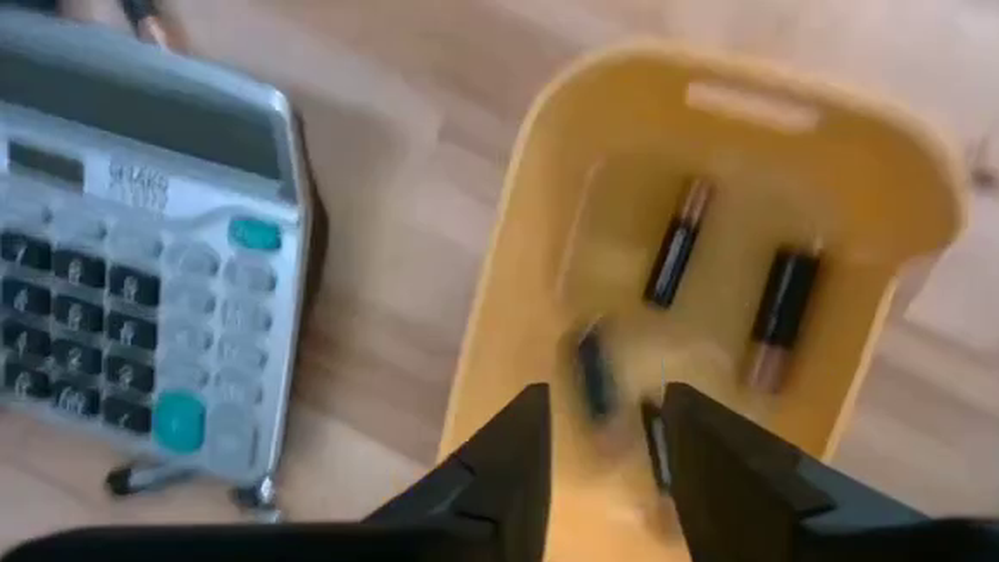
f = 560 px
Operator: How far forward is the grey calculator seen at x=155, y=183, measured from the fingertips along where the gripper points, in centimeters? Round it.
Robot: 9
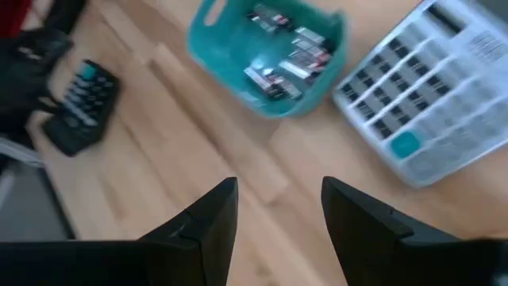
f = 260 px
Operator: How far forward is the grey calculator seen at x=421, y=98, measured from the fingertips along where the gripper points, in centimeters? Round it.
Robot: 11
